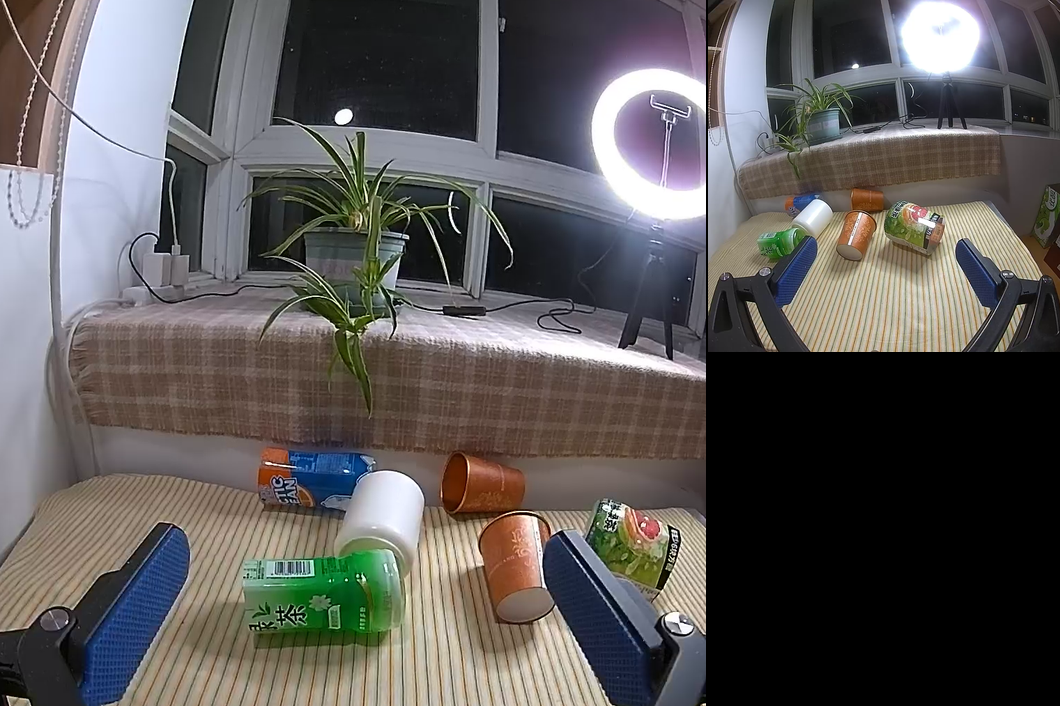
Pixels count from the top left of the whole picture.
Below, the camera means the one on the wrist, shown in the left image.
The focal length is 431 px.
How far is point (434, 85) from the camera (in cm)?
96.9
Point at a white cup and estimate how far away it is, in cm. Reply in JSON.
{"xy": [383, 517], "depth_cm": 35.3}
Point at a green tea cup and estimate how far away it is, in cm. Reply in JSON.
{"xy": [322, 599], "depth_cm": 28.4}
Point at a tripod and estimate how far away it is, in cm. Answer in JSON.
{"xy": [668, 146], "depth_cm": 44.3}
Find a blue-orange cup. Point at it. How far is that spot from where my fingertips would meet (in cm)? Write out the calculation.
Where the fingertips would meet: at (359, 521), depth ≈ 13.1 cm
Blue-orange cup: at (311, 480), depth ≈ 44.1 cm
Forward = object depth - fingertip depth = 44.1 - 13.1 = 31.0 cm
Right of the fingertips ≈ -5.1 cm
Down from the fingertips ≈ 3.9 cm
Total distance = sqrt(forward^2 + right^2 + down^2) = sqrt(31.0^2 + (-5.1)^2 + 3.9^2) = 31.7 cm
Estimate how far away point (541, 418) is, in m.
0.48
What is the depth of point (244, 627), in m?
0.30
